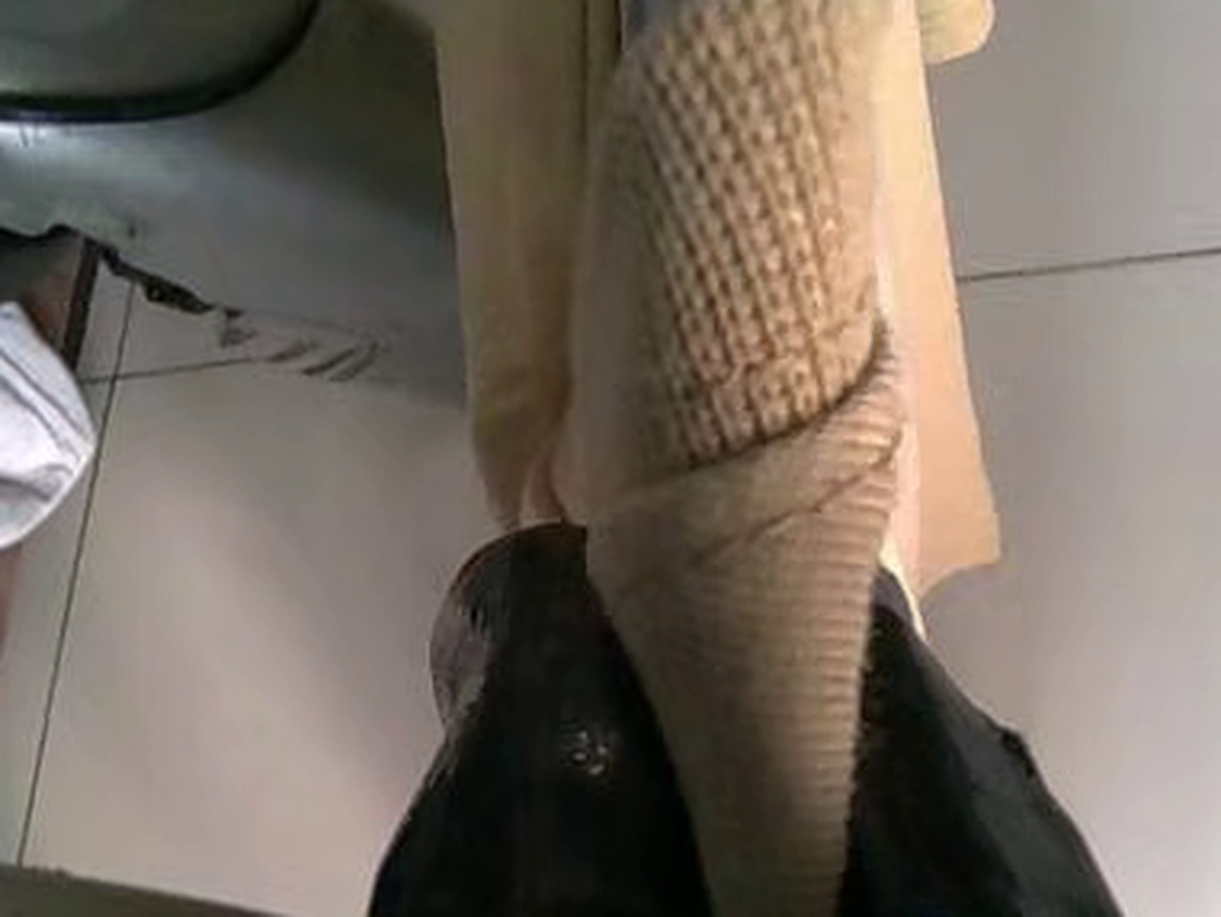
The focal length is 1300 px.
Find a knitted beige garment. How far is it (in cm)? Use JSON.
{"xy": [735, 428], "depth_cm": 6.1}
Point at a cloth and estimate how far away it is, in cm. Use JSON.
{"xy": [11, 456], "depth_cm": 88.5}
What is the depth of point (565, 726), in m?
0.064
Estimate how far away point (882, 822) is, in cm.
6.1
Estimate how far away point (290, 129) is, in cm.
27.1
